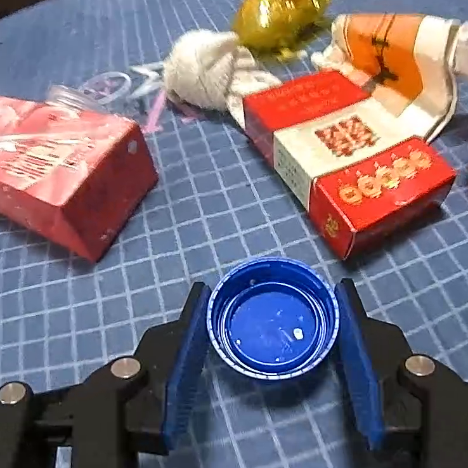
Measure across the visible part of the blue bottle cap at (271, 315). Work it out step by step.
Actual size: about 3.7 cm
Opposite edges: (264, 258), (281, 381)
Size in the image = sqrt((281 - 264)^2 + (381 - 258)^2) = 124 px
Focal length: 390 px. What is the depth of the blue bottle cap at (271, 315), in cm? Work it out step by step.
Distance from the camera = focal length * actual size / size in the image = 390 * 3.7 / 124 = 11.6 cm
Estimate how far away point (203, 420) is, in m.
0.109
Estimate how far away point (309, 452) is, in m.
0.102
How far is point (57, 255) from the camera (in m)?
0.153
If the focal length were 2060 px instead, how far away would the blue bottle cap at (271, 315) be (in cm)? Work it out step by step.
Distance from the camera = focal length * actual size / size in the image = 2060 * 3.7 / 124 = 61.5 cm
